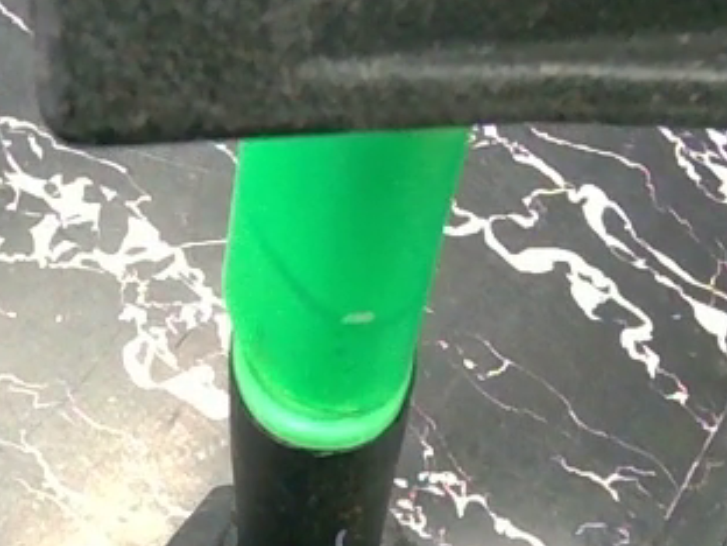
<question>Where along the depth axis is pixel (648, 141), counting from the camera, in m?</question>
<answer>0.510 m.</answer>
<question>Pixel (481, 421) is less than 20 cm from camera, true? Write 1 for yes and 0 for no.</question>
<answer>0</answer>
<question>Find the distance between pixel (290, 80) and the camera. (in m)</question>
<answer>0.052 m.</answer>
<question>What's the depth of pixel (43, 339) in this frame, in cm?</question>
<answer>38.2 cm.</answer>
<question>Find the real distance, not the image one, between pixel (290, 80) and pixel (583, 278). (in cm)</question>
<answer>42.1 cm.</answer>
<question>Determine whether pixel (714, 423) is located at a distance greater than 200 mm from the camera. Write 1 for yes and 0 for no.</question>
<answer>1</answer>
